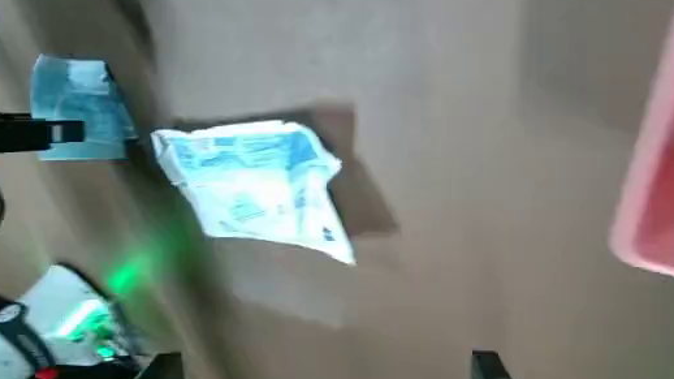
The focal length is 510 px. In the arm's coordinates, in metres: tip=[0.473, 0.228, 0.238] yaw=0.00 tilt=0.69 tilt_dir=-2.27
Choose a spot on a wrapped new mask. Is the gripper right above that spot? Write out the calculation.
Wrapped new mask: at (262, 185)
Going straight down, the gripper lands at: (515, 77)
Error right in the picture ~ -0.206 m
Error up in the picture ~ -0.141 m
Picture right, in the arm's axes = (cos(yaw), sin(yaw)) = (cos(0.00), sin(0.00)) = (1.000, 0.000)
Picture up, in the arm's axes = (-sin(yaw), cos(yaw)) = (0.000, 1.000)
Move = error right * picture right + error up * picture up = -0.206 * (1.000, 0.000) + (-0.141) * (0.000, 1.000) = (-0.206, -0.141) m
Goal = tip + move = (0.473, 0.228) + (-0.206, -0.141) = (0.267, 0.087) m
Length of the move = sqrt((-0.206)**2 + (-0.141)**2) = 0.250 m
Lined up (within 0.02 m)? 0.250 >= 0.02, so no
